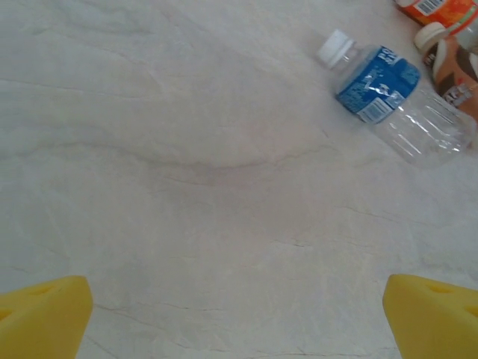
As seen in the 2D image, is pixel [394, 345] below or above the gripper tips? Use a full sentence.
Pixel [394, 345] appears below the gripper tips in the 2D image.
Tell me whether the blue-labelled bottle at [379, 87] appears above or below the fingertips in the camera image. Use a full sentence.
The blue-labelled bottle at [379, 87] appears above the fingertips in the camera image.
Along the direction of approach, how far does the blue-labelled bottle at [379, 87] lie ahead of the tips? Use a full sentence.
The gripper's remaining advance to be level with the blue-labelled bottle at [379, 87] is 20.0 centimetres.
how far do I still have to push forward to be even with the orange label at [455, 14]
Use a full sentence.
To be level with the orange label at [455, 14], the gripper must still advance 34.3 centimetres.
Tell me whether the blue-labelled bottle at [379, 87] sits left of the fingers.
no
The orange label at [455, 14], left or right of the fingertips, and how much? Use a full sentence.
The horizontal offset in the image from the tool tip to the orange label at [455, 14] is 27.3 centimetres to the right.
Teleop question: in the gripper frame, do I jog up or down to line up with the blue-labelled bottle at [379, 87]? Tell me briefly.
You'd move up.
